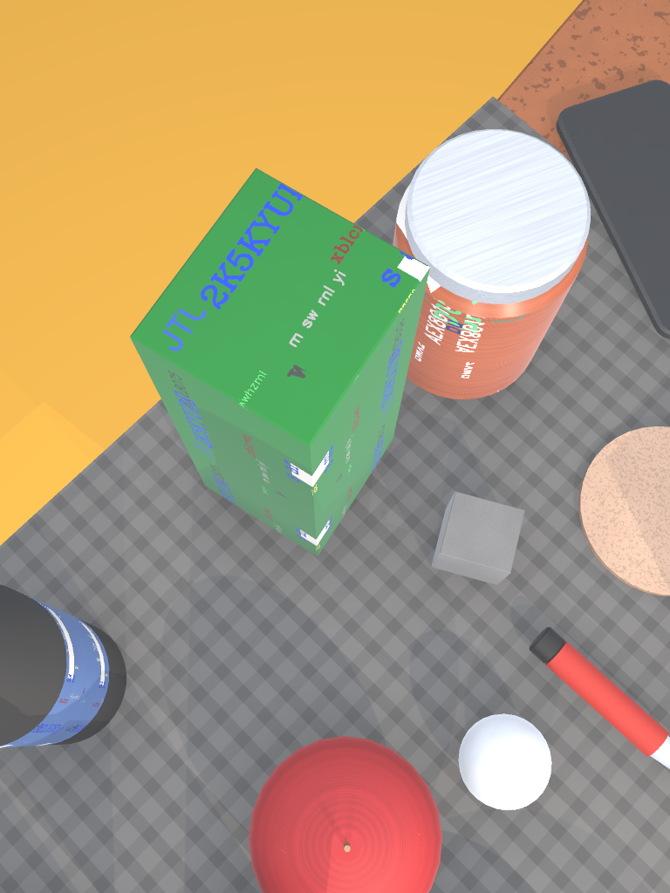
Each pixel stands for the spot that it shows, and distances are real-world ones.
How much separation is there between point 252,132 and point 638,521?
1.112 metres

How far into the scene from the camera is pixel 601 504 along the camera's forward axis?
1.666ft

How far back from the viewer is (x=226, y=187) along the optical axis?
142.9 cm

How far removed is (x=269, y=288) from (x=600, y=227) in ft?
0.987

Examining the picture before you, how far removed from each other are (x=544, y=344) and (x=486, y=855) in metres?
0.266

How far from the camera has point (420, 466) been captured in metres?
0.517

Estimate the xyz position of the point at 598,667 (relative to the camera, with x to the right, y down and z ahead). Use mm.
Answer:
(132, 111, 488)

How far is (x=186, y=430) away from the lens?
40.6 cm

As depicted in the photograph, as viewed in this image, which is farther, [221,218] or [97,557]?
[97,557]

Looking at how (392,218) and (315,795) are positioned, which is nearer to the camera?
(315,795)

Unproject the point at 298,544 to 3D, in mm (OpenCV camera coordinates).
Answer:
(-19, 51, 504)

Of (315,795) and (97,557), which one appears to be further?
(97,557)

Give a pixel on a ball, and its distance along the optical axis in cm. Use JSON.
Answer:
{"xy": [505, 761], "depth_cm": 43.5}

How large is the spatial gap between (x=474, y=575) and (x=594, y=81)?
31.2 centimetres

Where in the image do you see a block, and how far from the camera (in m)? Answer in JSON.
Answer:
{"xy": [478, 538], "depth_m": 0.466}

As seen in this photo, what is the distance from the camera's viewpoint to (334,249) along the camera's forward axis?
0.327 m

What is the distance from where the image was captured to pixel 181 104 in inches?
57.80

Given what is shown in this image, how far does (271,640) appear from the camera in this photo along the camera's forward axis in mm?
491

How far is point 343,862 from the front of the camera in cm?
39.0
